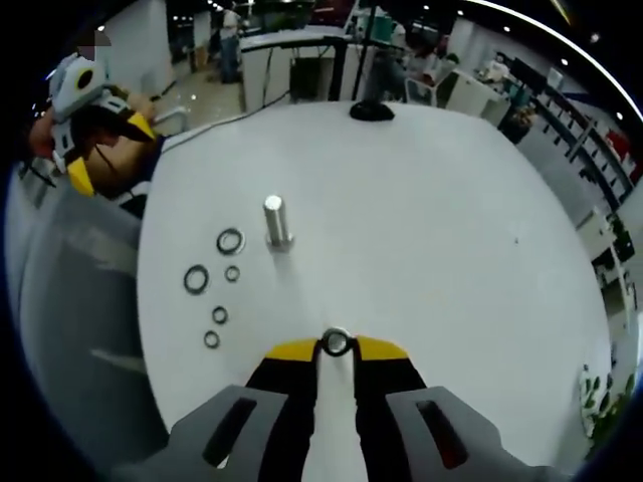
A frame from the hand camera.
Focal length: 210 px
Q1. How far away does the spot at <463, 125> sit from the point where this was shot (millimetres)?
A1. 514 mm

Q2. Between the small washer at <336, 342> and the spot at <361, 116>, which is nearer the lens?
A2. The small washer at <336, 342>

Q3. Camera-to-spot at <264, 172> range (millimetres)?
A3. 293 mm

